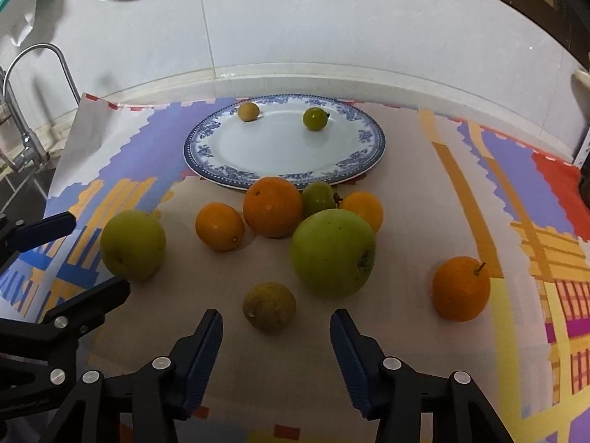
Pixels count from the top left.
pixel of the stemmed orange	(460, 288)
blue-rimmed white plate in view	Yes.
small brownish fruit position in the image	(269, 307)
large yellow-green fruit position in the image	(133, 244)
